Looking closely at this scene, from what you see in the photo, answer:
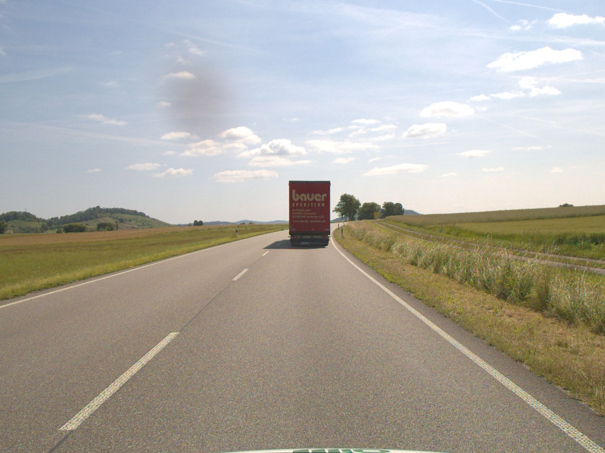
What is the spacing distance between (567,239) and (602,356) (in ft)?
73.7

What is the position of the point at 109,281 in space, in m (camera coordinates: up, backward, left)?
(-1.41, -16.45, 5.18)

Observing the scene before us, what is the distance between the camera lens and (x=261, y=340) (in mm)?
7969

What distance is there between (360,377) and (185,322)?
397cm

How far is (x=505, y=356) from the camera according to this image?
715 cm

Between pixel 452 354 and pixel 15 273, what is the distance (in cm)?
3089

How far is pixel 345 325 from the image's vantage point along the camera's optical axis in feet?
30.0

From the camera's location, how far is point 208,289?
45.6 ft

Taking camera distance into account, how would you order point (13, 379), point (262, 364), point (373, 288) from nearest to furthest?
point (13, 379)
point (262, 364)
point (373, 288)

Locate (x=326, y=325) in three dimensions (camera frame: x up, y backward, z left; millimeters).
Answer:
(-1411, -9059, -365)

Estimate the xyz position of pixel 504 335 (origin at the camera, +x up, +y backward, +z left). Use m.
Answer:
(-1.38, -8.09, -2.68)

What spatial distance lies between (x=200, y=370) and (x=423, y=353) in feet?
8.99

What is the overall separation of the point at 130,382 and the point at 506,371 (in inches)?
152

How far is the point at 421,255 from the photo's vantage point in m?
23.6

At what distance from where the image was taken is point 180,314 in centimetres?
1017

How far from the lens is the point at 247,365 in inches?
258

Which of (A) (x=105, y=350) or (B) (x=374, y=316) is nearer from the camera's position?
(A) (x=105, y=350)

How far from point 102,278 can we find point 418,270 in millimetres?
9503

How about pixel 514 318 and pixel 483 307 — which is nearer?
pixel 514 318

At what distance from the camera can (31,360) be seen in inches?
268

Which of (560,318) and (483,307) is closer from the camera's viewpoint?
(560,318)

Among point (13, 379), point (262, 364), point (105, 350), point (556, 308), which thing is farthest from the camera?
point (556, 308)

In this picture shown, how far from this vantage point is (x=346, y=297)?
498 inches
